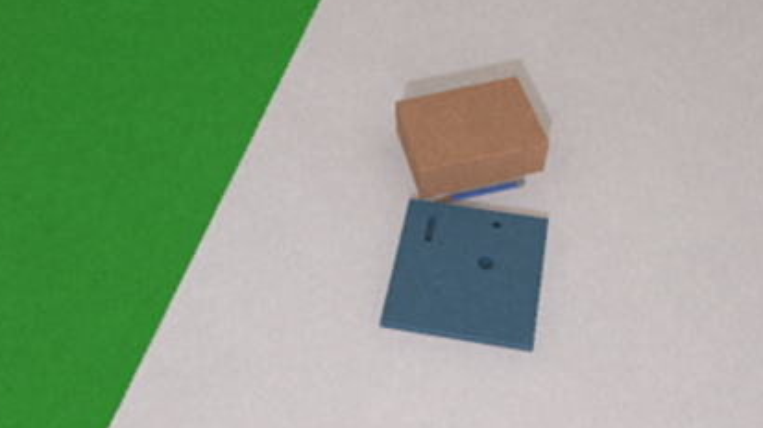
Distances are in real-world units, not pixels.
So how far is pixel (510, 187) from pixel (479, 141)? 6.5 cm
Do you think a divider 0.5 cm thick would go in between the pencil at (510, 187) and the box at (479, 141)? yes
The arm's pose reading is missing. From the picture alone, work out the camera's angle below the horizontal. 54 degrees
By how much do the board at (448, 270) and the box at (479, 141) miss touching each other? 0.9 cm
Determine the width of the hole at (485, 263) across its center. 1.7 cm
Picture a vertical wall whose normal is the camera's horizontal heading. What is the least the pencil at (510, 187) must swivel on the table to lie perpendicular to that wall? 80 degrees
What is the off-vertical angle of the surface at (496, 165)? 1 degree
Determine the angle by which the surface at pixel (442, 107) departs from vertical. 90 degrees
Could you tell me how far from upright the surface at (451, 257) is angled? 90 degrees
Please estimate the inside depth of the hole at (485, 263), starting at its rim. 0.8 cm
